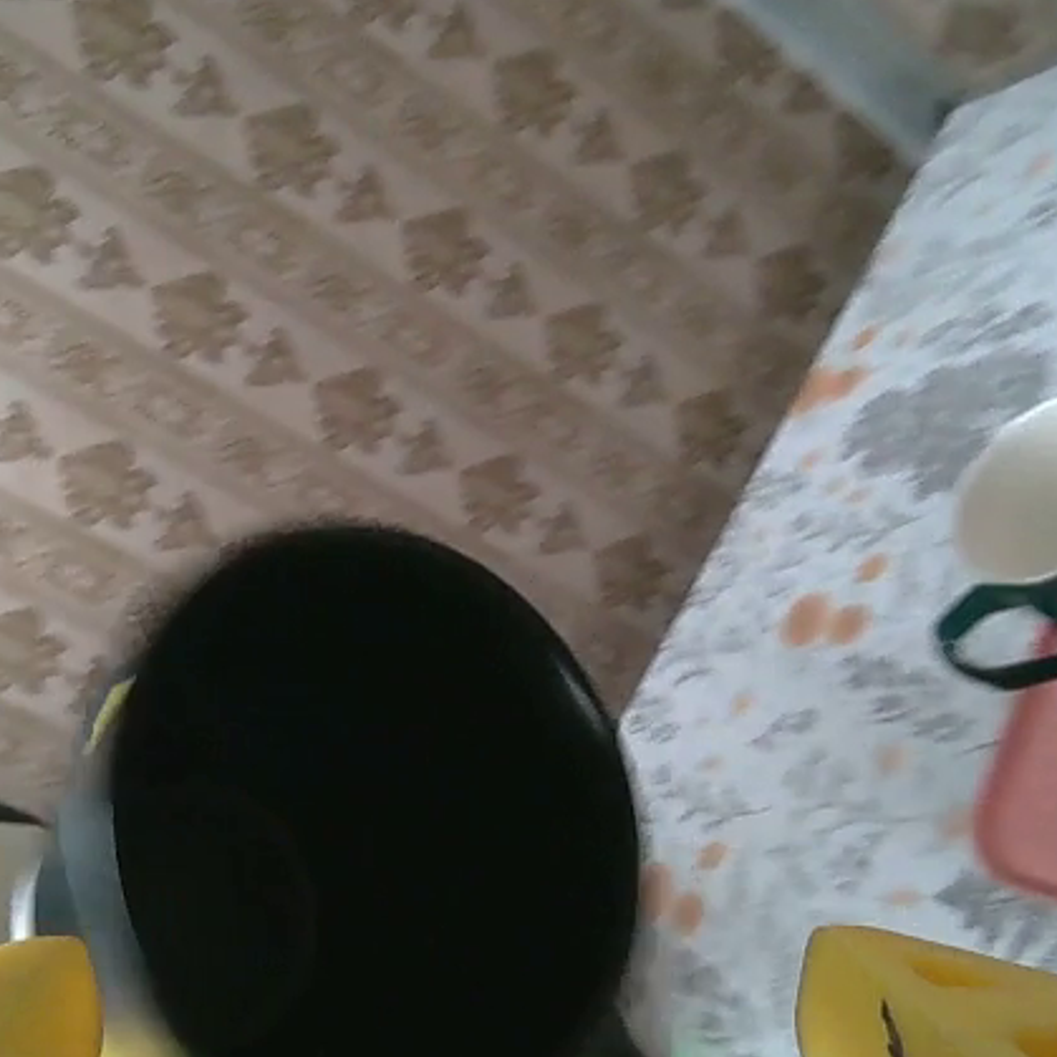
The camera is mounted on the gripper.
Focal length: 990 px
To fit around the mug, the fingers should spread 8.4 cm.
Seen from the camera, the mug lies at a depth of 17.9 cm.
